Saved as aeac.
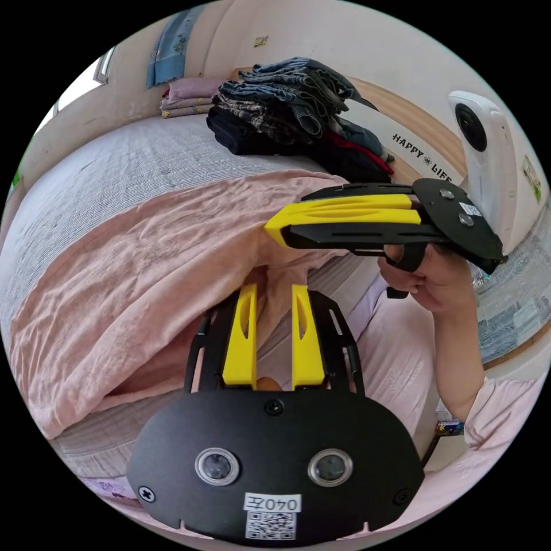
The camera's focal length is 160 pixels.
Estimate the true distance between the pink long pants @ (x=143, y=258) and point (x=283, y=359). About 0.252 meters.
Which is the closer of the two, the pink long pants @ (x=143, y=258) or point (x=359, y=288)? The pink long pants @ (x=143, y=258).
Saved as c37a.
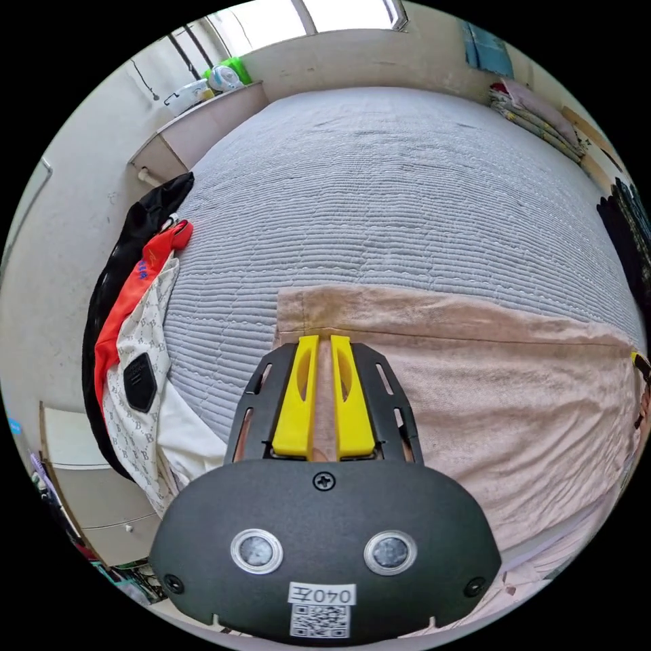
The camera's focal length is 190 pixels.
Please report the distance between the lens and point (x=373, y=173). About 0.293 meters.
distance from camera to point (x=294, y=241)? About 0.272 meters.
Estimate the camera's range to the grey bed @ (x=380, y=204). About 0.264 meters.
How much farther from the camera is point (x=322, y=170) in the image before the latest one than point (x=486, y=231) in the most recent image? 0.415 meters.
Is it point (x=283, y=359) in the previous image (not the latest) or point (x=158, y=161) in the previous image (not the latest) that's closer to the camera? Point (x=283, y=359) in the previous image (not the latest).
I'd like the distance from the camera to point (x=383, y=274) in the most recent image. About 0.223 meters.
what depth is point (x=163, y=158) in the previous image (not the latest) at About 0.396 meters.
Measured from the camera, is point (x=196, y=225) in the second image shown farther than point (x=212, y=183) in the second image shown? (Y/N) N.
